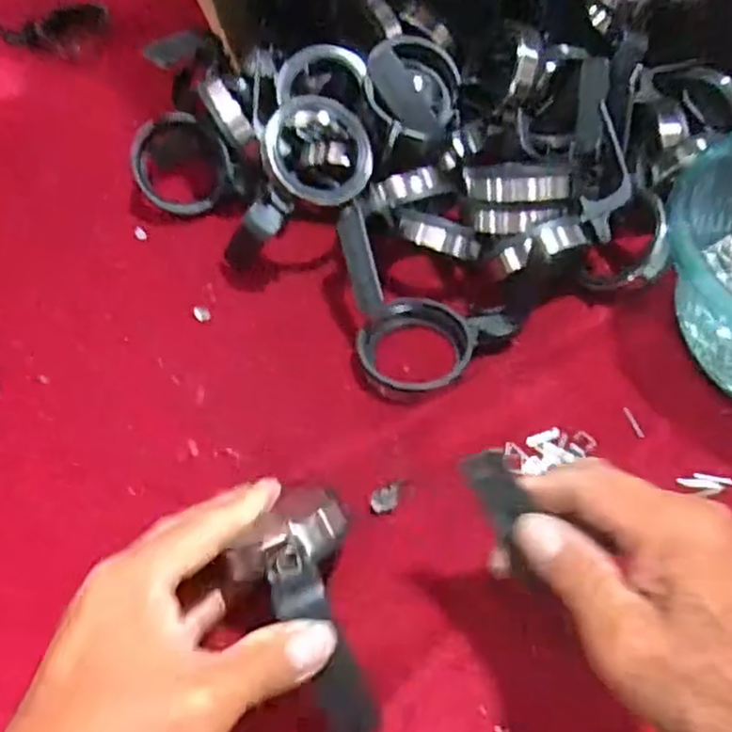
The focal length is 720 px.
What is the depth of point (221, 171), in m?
0.565
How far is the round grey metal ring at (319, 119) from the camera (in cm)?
48.1
